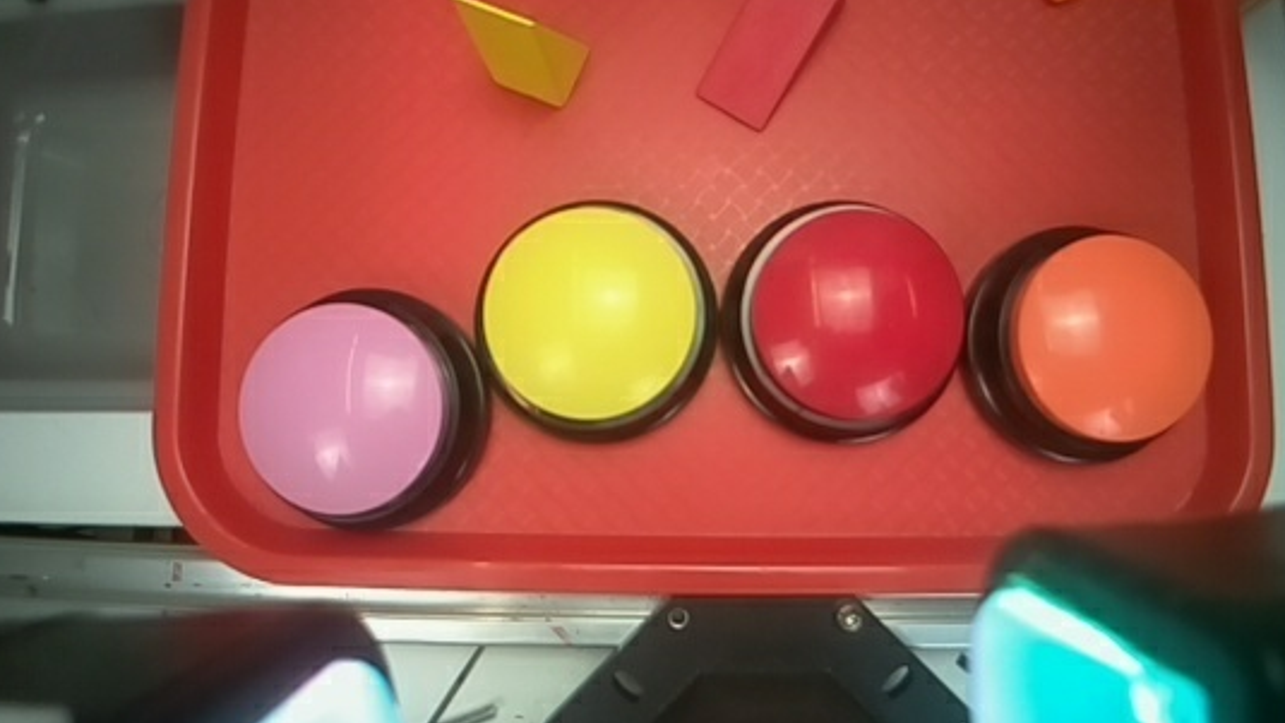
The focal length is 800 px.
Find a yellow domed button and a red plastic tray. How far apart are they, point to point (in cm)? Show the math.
Yellow domed button: pixel (594, 315), depth: about 26.1 cm
Red plastic tray: pixel (234, 145), depth: about 29.7 cm
Difference across the image: about 16.0 cm
Depth difference = 29.7 - 26.1 = 3.6 cm
Straight-line distance = sqrt(difference across the image^2 + depth difference^2) = sqrt(16.0^2 + 3.6^2) = 16.4 cm
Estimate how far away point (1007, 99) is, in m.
0.306
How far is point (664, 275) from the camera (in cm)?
26.5
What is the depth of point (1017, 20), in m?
0.309
